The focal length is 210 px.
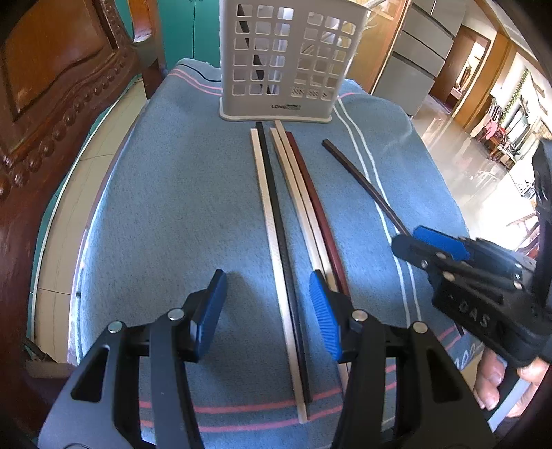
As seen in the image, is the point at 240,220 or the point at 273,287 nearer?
the point at 273,287

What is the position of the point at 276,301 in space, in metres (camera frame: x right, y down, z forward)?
(0.006, 0.047, 0.120)

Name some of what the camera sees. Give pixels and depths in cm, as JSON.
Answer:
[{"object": "blue cloth", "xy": [173, 207], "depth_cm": 14.1}, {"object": "lone brown chopstick", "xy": [366, 183], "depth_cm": 17.9}, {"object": "dark stick", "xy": [259, 74], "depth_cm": 17.1}, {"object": "white perforated utensil holder", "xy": [290, 62], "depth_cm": 15.9}]

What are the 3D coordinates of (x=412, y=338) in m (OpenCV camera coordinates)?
(0.055, 0.044, 0.057)

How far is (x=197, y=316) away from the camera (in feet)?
0.249

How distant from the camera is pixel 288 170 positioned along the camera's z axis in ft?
0.562

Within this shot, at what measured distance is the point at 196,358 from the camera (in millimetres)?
62

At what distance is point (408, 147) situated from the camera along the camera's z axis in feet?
0.722

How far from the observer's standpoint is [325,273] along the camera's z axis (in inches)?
5.13

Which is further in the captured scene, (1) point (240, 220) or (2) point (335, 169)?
(2) point (335, 169)

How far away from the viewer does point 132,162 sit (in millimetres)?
136

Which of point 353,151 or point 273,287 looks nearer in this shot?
point 273,287

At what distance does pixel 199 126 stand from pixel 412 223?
0.754ft

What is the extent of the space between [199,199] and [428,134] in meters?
2.222

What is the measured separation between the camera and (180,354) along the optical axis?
5.8 cm

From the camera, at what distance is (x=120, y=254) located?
10.9 cm

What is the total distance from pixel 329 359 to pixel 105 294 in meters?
0.140

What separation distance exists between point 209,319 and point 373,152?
0.740 ft
